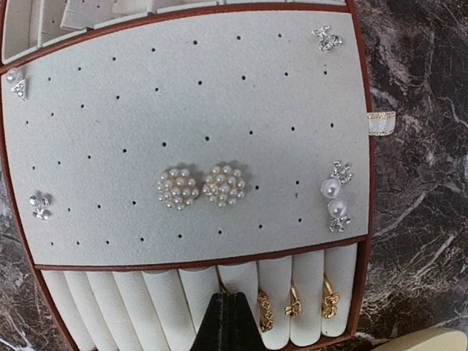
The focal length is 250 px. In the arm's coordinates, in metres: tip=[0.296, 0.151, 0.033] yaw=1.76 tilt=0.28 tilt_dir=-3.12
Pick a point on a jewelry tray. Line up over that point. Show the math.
Jewelry tray: at (210, 84)
Spot straight below the gripper: (228, 303)
Gap right in the image ~ -0.005 m
Gap up in the image ~ 0.084 m
Image right, in the arm's axes = (cos(yaw), sin(yaw)) = (cos(1.76), sin(1.76)) = (-0.188, 0.982)
Image up, in the arm's axes = (-sin(yaw), cos(yaw)) = (-0.982, -0.188)
Move = gap right * image right + gap up * image up = -0.005 * (-0.188, 0.982) + 0.084 * (-0.982, -0.188) = (-0.082, -0.021) m
New position = tip + move = (0.296, 0.151) + (-0.082, -0.021) = (0.214, 0.130) m
Distance to move = sqrt((-0.082)**2 + (-0.021)**2) = 0.085 m
Already lined up (within 0.02 m)? 0.085 >= 0.02, so no
